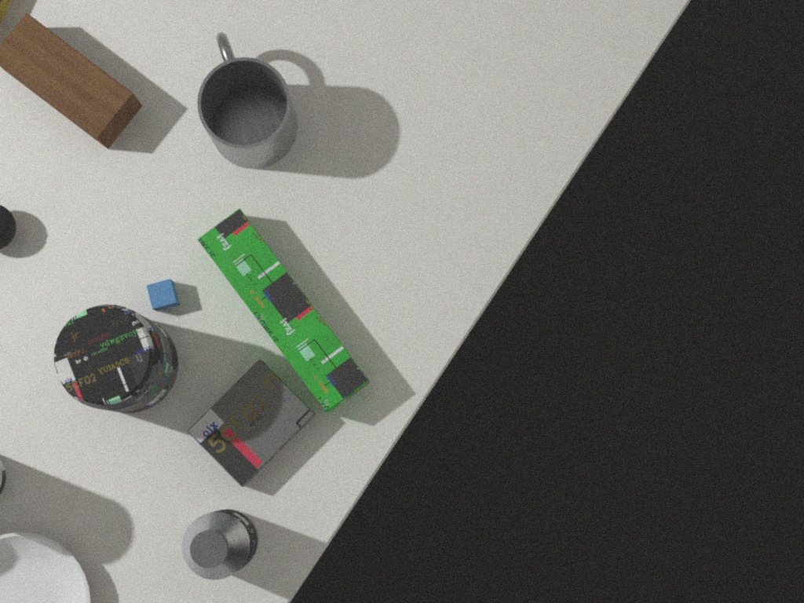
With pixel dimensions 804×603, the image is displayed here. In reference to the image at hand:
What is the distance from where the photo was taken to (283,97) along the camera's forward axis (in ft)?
4.340

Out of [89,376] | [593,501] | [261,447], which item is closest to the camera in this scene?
[89,376]

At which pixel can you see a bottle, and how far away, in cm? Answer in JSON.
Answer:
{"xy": [220, 543], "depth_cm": 115.4}

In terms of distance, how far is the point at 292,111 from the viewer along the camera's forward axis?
126.5 centimetres

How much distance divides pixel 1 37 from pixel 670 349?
1180 mm

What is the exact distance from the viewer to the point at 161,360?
1206 millimetres

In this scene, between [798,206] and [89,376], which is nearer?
[89,376]

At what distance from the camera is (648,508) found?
2.142 m

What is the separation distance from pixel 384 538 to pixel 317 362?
3.025 feet

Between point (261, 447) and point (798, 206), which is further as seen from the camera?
point (798, 206)

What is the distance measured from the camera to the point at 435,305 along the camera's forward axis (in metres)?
1.310

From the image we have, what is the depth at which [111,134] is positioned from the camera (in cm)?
130.4

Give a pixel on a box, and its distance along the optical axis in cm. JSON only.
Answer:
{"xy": [283, 311], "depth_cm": 127.0}

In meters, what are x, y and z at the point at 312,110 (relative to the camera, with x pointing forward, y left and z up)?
(1.330, 0.082, 0.177)

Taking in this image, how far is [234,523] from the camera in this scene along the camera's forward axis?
1.192 meters

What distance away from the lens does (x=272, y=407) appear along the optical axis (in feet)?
4.178

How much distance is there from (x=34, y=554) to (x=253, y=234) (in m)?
0.344

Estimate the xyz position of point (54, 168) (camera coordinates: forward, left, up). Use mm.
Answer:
(1323, 319, 122)

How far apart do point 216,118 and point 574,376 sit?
983mm
